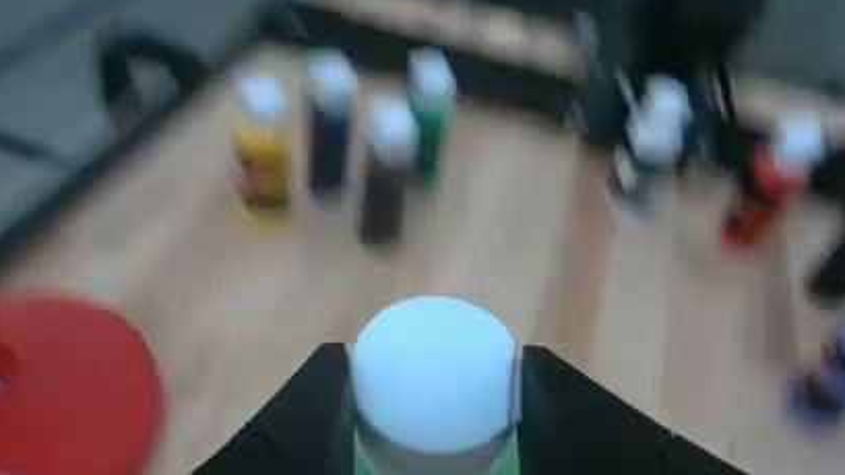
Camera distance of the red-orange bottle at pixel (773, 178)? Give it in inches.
18.1 inches
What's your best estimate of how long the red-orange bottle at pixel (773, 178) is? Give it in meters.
0.108 meters
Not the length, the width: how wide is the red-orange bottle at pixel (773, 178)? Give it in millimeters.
35 millimeters
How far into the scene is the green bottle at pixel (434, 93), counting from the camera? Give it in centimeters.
45.4 centimeters
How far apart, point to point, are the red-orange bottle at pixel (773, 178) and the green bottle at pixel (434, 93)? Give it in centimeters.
24.1 centimeters
